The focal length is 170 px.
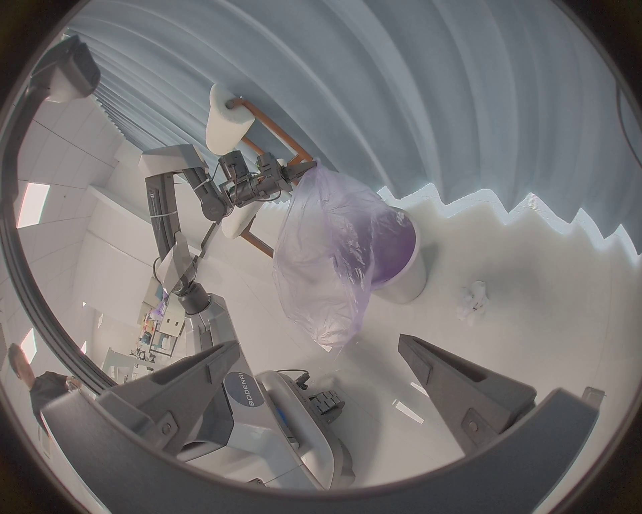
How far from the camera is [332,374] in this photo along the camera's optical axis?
564mm

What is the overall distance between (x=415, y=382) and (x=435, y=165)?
67.1 centimetres

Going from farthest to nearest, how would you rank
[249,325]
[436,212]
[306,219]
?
1. [249,325]
2. [436,212]
3. [306,219]

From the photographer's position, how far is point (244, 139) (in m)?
0.691

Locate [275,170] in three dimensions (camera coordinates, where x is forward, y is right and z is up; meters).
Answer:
(0.361, -0.102, 0.197)

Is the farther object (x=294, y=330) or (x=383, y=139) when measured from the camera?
(x=294, y=330)

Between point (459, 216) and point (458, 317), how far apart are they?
38.9 centimetres

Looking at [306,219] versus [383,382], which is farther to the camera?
[383,382]

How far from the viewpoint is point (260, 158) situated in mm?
359

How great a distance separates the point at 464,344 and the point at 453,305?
124mm

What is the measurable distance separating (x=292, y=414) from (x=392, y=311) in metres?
0.446

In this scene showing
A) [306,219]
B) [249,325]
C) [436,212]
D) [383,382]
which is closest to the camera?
[306,219]

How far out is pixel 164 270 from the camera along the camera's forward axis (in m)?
0.340

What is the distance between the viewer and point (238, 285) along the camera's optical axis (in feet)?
4.468

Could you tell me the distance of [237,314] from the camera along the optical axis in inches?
45.39

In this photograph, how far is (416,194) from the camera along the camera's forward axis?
73.2cm

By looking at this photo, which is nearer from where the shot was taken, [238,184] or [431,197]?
[238,184]

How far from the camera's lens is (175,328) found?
1.824 meters

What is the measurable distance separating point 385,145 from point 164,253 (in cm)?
77.7

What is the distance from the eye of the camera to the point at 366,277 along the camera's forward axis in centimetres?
32.3

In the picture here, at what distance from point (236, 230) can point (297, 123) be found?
1.643 ft

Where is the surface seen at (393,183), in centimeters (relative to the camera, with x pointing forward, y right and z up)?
(69.2, 32.5, 32.7)

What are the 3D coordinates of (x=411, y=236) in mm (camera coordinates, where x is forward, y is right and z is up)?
(381, 218, 51)
